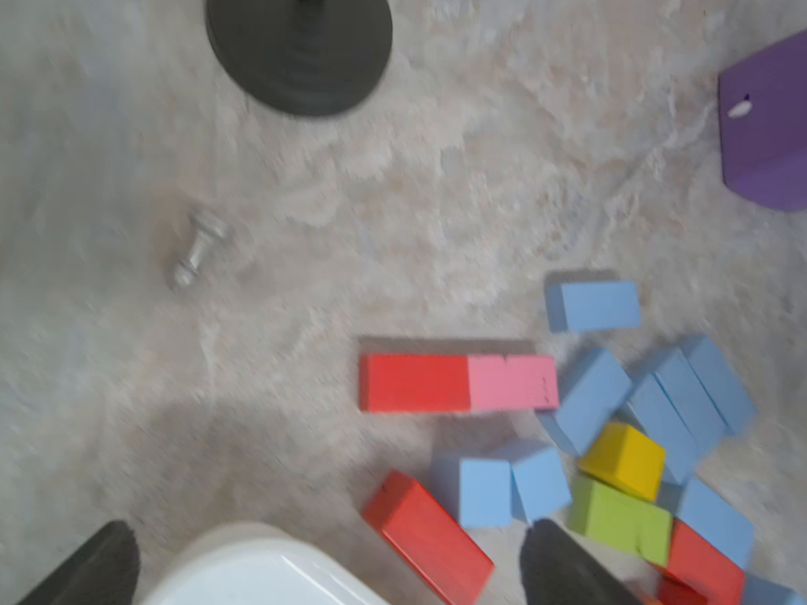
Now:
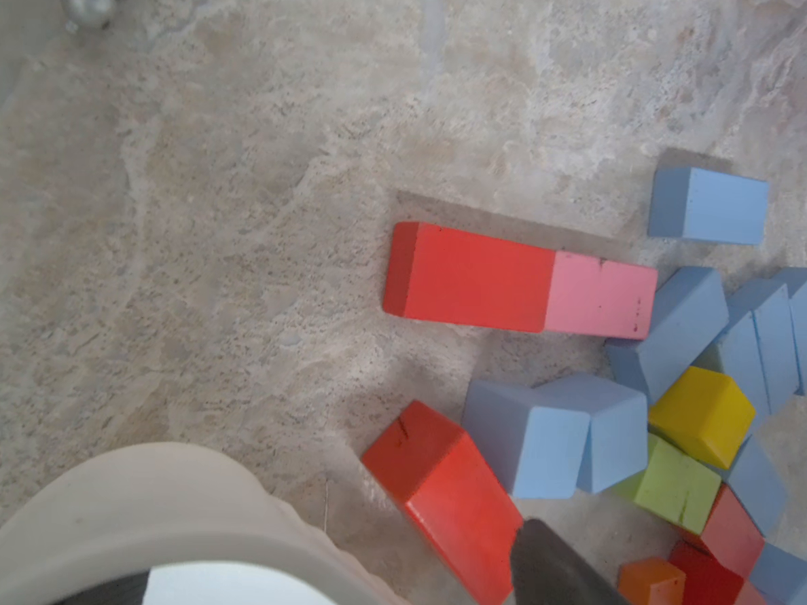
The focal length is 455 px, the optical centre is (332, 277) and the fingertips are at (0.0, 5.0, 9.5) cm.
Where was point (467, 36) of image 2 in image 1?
[386, 240]
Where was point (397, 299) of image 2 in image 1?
[364, 402]
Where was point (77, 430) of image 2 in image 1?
[184, 504]
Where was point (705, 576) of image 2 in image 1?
[681, 601]
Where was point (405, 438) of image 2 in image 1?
[387, 496]
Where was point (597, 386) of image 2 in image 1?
[524, 445]
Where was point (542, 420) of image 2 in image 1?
[471, 471]
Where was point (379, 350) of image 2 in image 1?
[362, 437]
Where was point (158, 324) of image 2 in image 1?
[225, 436]
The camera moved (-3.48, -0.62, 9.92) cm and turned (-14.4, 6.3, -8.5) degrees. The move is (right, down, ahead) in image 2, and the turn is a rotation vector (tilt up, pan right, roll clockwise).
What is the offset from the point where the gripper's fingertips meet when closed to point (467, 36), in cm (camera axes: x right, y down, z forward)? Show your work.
In image 1: (386, 240)
Lens distortion: small
Corrected for the turn = (386, 240) rotated by (14.4, -6.3, 8.5) degrees = (351, 126)
Shift in x = 351 - 467 = -116 px
Pixels from centre = 351 - 332 = 19 px
Depth = (focal length × move right - pixels from centre × move ahead) / shift = (455 × (-3.48) - 19 × 9.92) / (-116) = (-1583.4 - 188.48) / (-116) = -1771.88 / (-116) = 15.3 cm
Right of the camera ≈ 4.6 cm
Down from the camera ≈ -7.6 cm
From the fingertips = (right, down, depth) - fingertips = (4.6, -7.6, 15.3) - (0.0, 5.0, 9.5) = (4.6, -12.6, 5.8) cm
Would closing now pinch that exact spot? no
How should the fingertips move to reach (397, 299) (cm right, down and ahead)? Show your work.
In image 1: (364, 402)
Lens distortion: small
Corrected for the turn = (364, 402) rotated by (14.4, -6.3, 8.5) degrees = (304, 284)
Shift in x = 304 - 397 = -93 px
Pixels from centre = 304 - 332 = -28 px
Depth = (focal length × move right - pixels from centre × move ahead) / shift = (455 × (-3.48) - (-28) × 9.92) / (-93) = (-1583.4 - (-277.76)) / (-93) = -1305.64 / (-93) = 14.0 cm
Right of the camera = (x - centre x) × depth / focal length = (397 - 332) × 14.0 / 455 = 2.0 cm
Down from the camera = (y - centre y) × depth / focal length = (299 - 277) × 14.0 / 455 = 0.7 cm
From the fingertips = (right, down, depth) - fingertips = (2.0, 0.7, 14.0) - (0.0, 5.0, 9.5) = (2.0, -4.3, 4.5) cm
Would closing now pinch that exact spot? no
